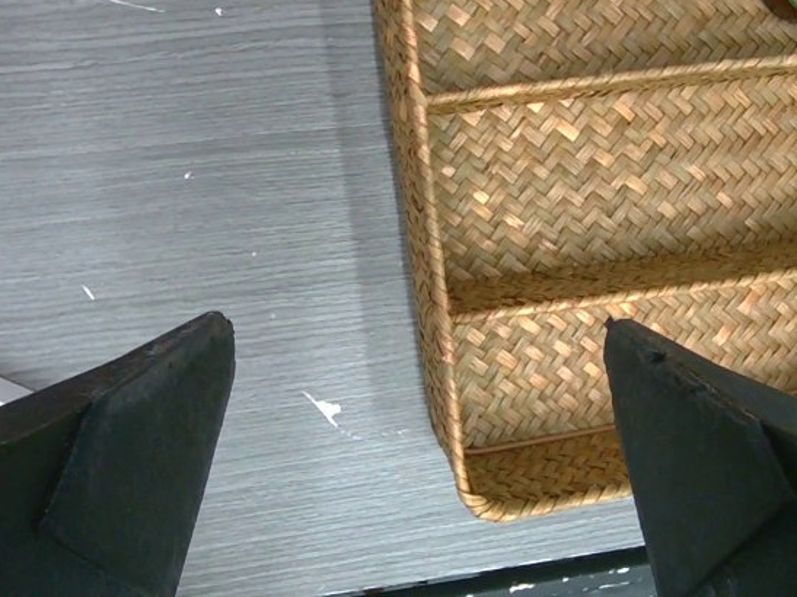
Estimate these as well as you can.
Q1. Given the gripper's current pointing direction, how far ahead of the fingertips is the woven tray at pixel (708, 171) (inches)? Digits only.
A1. 5.8

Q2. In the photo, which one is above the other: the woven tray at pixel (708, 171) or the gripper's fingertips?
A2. the woven tray at pixel (708, 171)

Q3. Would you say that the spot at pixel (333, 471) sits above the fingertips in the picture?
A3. no

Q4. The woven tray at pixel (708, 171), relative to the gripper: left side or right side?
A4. right

